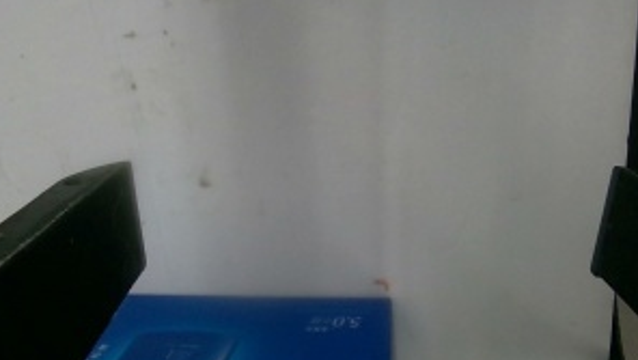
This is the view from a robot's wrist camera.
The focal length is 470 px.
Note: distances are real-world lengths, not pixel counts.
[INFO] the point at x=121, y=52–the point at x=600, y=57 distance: 0.280 m
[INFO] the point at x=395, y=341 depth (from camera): 0.328 m
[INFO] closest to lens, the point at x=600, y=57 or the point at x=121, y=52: The point at x=600, y=57
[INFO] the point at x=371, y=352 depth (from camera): 0.270 m
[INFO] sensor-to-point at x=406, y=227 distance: 0.300 m
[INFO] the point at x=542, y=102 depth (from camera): 0.264 m
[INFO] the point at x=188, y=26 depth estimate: 0.279 m
